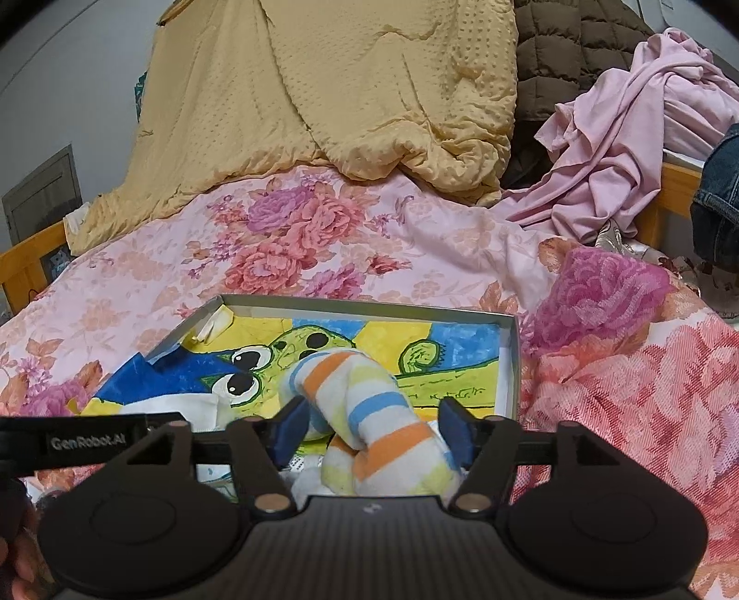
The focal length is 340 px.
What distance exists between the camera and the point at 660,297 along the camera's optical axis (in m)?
0.165

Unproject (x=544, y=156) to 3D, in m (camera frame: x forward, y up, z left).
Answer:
(0.546, 0.315, -0.326)

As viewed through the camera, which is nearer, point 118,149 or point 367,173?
point 367,173

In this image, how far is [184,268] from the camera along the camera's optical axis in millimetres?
510

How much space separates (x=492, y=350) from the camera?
0.289 metres

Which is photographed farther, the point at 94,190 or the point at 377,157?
the point at 94,190

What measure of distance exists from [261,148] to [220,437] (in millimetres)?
720

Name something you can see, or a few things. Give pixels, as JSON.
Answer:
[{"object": "striped sock", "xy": [370, 411]}]

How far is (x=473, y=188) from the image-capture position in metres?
0.565

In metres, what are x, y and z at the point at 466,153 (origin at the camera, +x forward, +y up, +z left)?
(0.542, 0.296, -0.164)

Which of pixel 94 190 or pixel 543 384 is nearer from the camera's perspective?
pixel 543 384

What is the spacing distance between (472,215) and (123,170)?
1.422 metres

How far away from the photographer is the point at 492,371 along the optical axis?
0.903 ft

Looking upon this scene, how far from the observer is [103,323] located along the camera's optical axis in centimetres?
39.2

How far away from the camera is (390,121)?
23.78 inches

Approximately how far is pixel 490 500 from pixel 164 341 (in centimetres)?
38.1

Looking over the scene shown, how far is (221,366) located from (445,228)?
330 mm

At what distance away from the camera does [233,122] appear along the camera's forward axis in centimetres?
69.5
